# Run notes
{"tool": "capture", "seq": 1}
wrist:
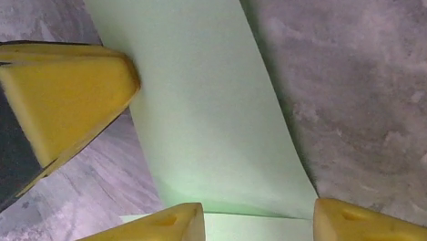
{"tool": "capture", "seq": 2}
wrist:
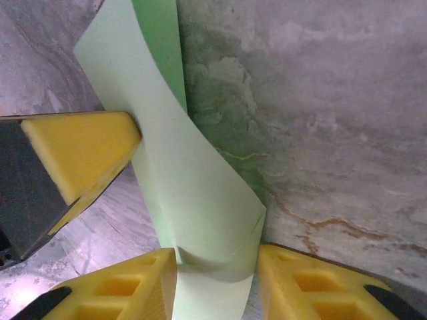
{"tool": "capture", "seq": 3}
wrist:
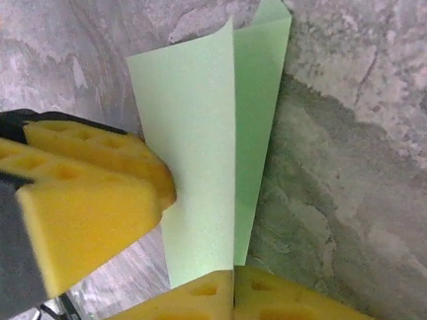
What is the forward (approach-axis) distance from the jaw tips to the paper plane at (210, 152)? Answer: 0.034 metres
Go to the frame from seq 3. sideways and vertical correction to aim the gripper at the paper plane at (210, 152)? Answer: left by 0.007 metres and up by 0.020 metres
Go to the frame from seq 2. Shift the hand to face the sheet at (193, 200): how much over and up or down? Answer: left by 0.009 metres and up by 0.016 metres
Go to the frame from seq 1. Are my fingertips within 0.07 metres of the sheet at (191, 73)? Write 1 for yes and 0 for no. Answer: 1
